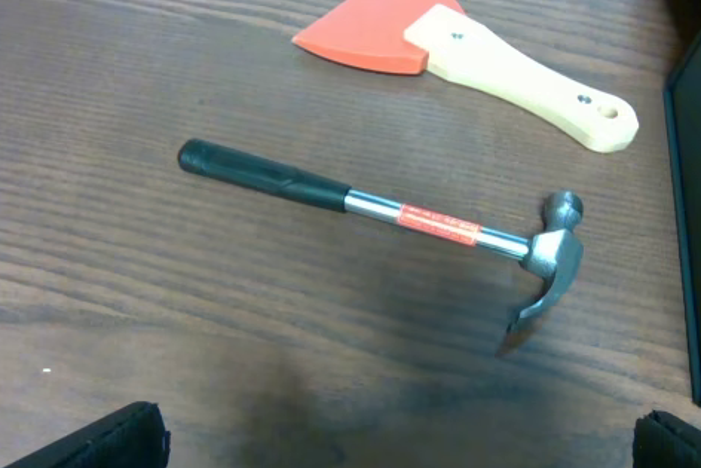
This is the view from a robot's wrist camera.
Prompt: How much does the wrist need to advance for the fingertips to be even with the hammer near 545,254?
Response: 107 mm

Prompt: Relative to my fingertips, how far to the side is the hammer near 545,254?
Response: 58 mm to the right

